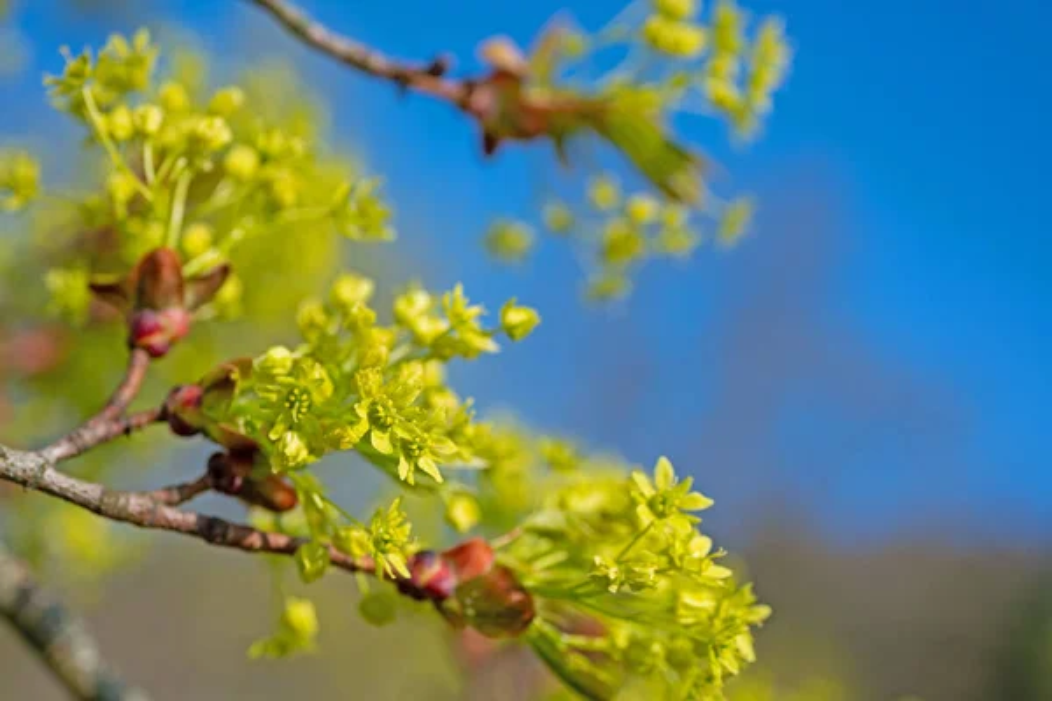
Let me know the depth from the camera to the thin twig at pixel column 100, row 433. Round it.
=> Maybe 17 centimeters.
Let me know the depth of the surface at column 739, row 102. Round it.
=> Maybe 26 centimeters.
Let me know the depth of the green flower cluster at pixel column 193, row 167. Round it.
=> Maybe 20 centimeters.
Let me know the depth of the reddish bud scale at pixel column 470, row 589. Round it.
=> Maybe 18 centimeters.
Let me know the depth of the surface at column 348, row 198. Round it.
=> Maybe 20 centimeters.
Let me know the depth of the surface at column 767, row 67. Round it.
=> Maybe 27 centimeters.
